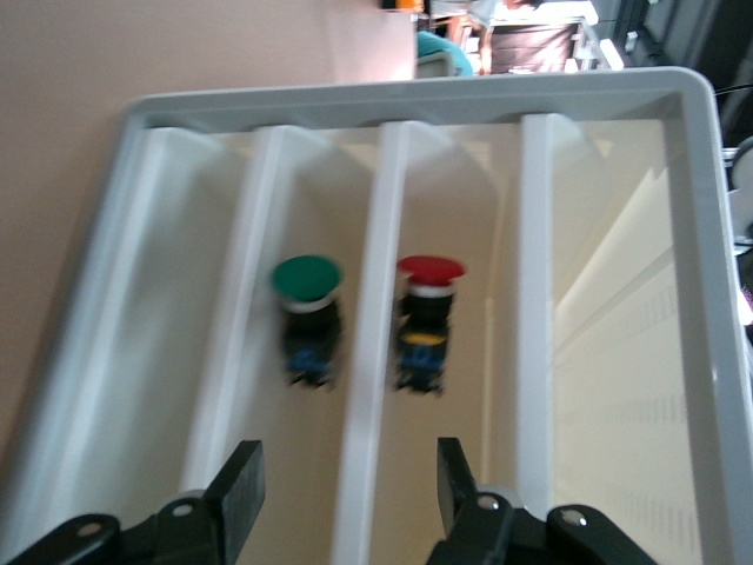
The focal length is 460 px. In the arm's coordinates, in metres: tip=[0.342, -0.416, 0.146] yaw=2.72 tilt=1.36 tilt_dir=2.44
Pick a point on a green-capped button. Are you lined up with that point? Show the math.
Green-capped button: at (307, 318)
Where the gripper would land, going straight down: (9, 411)
Offset right in the picture ≈ 0.090 m
Offset up in the picture ≈ 0.011 m
Picture right, in the arm's axes = (cos(yaw), sin(yaw)) = (cos(2.72), sin(2.72)) = (-0.912, 0.409)
Picture up, in the arm's axes = (-sin(yaw), cos(yaw)) = (-0.409, -0.912)
Move = offset right × picture right + offset up × picture up = 0.090 × (-0.912, 0.409) + 0.011 × (-0.409, -0.912) = (-0.087, 0.027) m
New position = tip + move = (0.342, -0.416) + (-0.087, 0.027) = (0.255, -0.389) m
Distance to move = √((-0.087)² + 0.027²) = 0.091 m
Lined up (within 0.02 m)? 0.091 ≥ 0.02, so no
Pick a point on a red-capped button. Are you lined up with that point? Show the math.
Red-capped button: at (426, 318)
Where the gripper would land, going straight down: (9, 411)
Offset right in the picture ≈ 0.110 m
Offset up in the picture ≈ 0.007 m
Picture right, in the arm's axes = (cos(yaw), sin(yaw)) = (cos(2.72), sin(2.72)) = (-0.912, 0.409)
Picture up, in the arm's axes = (-sin(yaw), cos(yaw)) = (-0.409, -0.912)
Move = offset right × picture right + offset up × picture up = 0.110 × (-0.912, 0.409) + 0.007 × (-0.409, -0.912) = (-0.103, 0.039) m
New position = tip + move = (0.342, -0.416) + (-0.103, 0.039) = (0.239, -0.377) m
Distance to move = √((-0.103)² + 0.039²) = 0.110 m
Lined up (within 0.02 m)? 0.110 ≥ 0.02, so no
